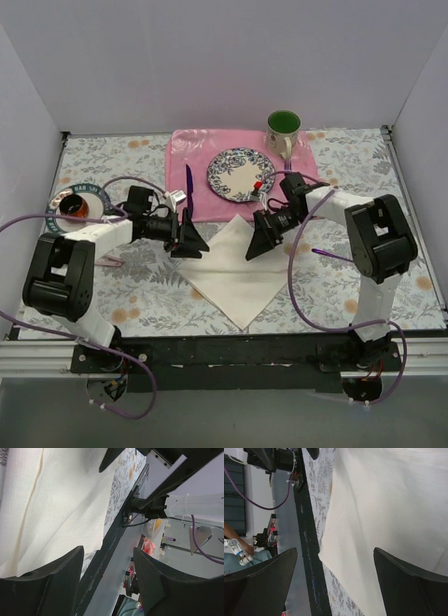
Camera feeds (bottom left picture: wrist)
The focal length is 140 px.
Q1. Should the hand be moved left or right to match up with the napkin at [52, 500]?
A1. left

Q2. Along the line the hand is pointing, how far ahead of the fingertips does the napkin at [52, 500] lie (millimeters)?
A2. 73

